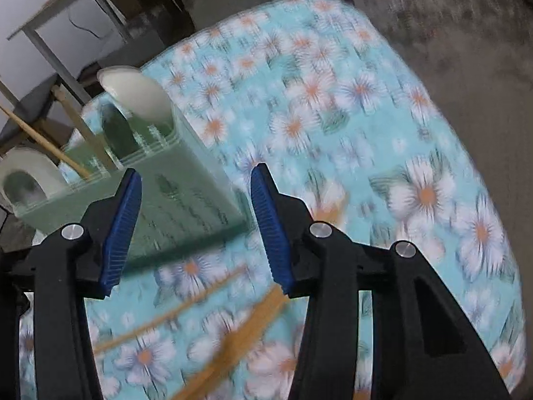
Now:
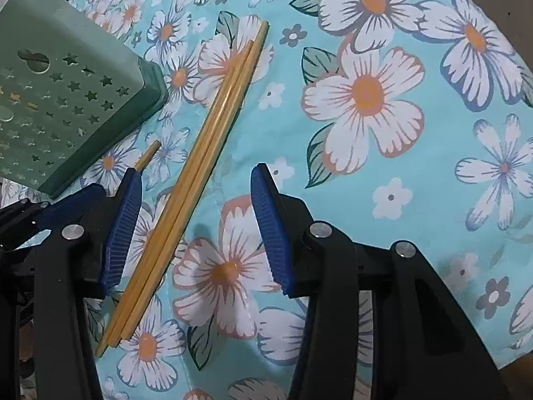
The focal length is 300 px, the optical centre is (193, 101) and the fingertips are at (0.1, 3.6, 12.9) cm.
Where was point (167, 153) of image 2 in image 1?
[253, 274]
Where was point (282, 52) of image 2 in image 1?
[358, 221]
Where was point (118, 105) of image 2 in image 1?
[216, 229]
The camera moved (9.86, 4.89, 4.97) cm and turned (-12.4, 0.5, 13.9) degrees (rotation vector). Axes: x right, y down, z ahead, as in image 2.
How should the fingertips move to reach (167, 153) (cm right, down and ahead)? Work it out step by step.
Match in image 1: (253, 274)
Lens distortion: too large to triangulate
Depth by eye ≈ 20.4 cm
Right of the camera = (x - centre x) * depth / focal length = (167 - 193) * 20.4 / 300 = -1.8 cm
Down from the camera = (y - centre y) * depth / focal length = (153 - 101) * 20.4 / 300 = 3.5 cm
From the fingertips = (right, down, depth) - fingertips = (-1.8, 3.5, 20.4) - (0.1, 3.6, 12.9) = (-1.9, -0.1, 7.5) cm
Is that point where the fingertips would close? no
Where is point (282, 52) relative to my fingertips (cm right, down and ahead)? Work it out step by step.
Match in image 1: (358, 221)
Lens distortion: too large to triangulate
Depth by eye ≈ 17.9 cm
Right of the camera ≈ 5.5 cm
Down from the camera ≈ -3.1 cm
From the fingertips = (right, down, depth) - fingertips = (5.5, -3.1, 17.9) - (0.1, 3.6, 12.9) = (5.4, -6.7, 5.0) cm
Is that point where the fingertips would close? no
